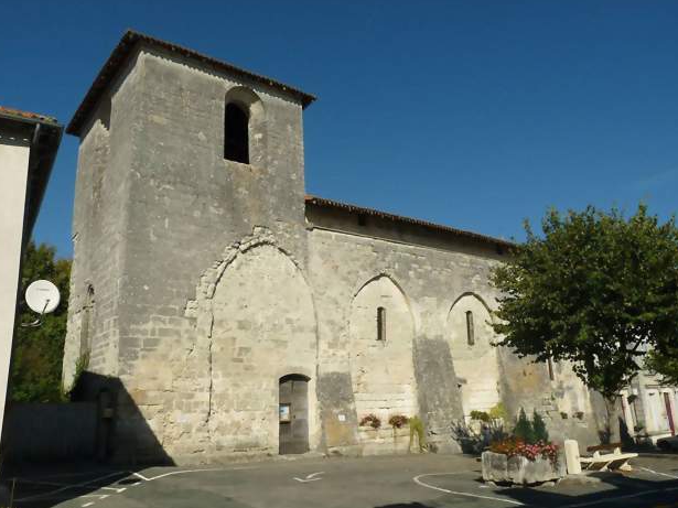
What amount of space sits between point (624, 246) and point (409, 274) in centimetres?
761

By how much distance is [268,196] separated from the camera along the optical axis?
17.2 m

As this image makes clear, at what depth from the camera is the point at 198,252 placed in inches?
600

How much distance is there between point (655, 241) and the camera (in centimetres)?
1368

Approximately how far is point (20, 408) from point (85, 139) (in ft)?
33.0

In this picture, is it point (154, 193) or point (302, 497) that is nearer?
point (302, 497)

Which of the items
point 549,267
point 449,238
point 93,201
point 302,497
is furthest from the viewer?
point 449,238

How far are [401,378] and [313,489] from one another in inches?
348

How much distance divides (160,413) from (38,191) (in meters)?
5.88

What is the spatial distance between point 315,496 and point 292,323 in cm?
733

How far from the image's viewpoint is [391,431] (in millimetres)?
17972

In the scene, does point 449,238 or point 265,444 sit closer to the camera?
point 265,444

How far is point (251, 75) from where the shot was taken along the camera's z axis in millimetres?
17790

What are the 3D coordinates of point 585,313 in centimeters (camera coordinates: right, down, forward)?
(582, 140, 1346)

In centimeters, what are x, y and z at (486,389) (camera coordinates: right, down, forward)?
(551, 506, 2134)

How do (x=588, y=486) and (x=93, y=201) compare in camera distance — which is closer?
(x=588, y=486)

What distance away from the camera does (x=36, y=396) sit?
21.4 metres

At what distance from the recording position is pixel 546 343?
47.5ft

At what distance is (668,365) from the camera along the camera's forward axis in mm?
21874

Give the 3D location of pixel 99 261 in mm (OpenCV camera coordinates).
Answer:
(-6617, 214, 15938)

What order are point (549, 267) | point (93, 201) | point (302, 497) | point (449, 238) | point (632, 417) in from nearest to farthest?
1. point (302, 497)
2. point (549, 267)
3. point (93, 201)
4. point (449, 238)
5. point (632, 417)

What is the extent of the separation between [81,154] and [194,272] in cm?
836

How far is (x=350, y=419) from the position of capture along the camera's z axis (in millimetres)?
16519
